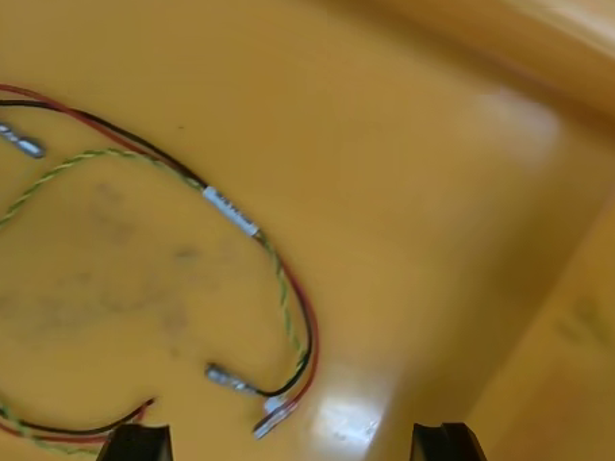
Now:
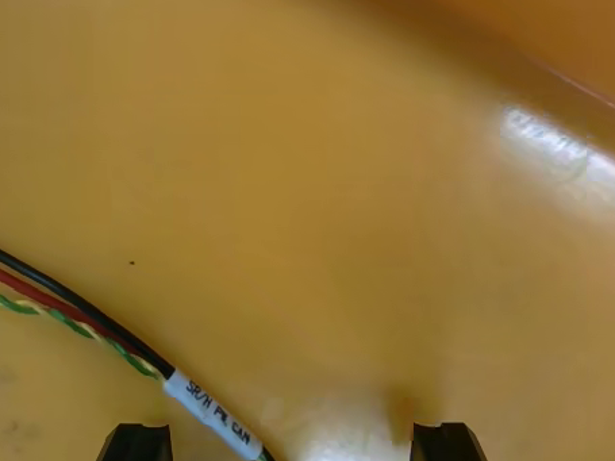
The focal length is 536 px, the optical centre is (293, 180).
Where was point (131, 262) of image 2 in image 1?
[180, 127]
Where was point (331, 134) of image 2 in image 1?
[280, 51]
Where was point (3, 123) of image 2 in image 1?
[114, 56]
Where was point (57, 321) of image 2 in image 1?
[145, 161]
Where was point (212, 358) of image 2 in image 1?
[228, 177]
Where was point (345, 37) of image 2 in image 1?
[282, 0]
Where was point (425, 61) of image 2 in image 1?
[324, 10]
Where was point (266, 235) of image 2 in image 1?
[251, 107]
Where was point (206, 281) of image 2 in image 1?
[221, 134]
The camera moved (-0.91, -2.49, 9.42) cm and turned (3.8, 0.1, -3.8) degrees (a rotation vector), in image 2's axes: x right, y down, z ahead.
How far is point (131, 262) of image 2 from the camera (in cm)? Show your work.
Match in image 1: (180, 127)
Lens distortion: small
With the camera's turn undone = (180, 127) rotated by (-3.8, -0.1, 3.8) degrees = (182, 155)
Shift in y = 155 - 262 = -107 px
Pixels from centre = 155 - 180 = -25 px
Depth = (focal length * move down - pixels from centre * move ahead) / shift = (536 * (-2.49) - (-25) * 9.42) / (-107) = (-1334.64 - (-235.5)) / (-107) = -1099.14 / (-107) = 10.3 cm
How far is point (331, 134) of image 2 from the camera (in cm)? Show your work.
Match in image 1: (280, 51)
Lens distortion: small
With the camera's turn undone = (280, 51) rotated by (-3.8, -0.1, 3.8) degrees = (287, 87)
Shift in y = 87 - 134 = -47 px
Pixels from centre = 87 - 180 = -93 px
Depth = (focal length * move down - pixels from centre * move ahead) / shift = (536 * (-2.49) - (-93) * 9.42) / (-47) = (-1334.64 - (-876.06)) / (-47) = -458.58 / (-47) = 9.8 cm
